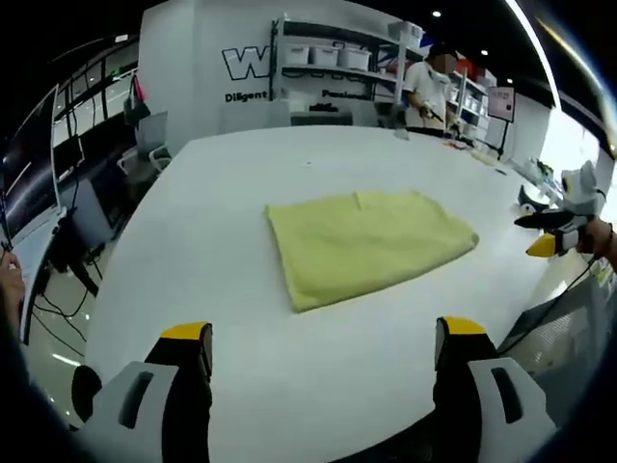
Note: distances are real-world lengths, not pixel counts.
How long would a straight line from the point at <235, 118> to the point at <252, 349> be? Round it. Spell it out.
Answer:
forty-eight inches
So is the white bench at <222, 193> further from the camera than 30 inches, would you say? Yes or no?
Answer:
no
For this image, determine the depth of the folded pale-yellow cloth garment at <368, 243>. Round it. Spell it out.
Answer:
twelve inches
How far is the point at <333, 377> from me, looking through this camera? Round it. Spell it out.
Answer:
six inches
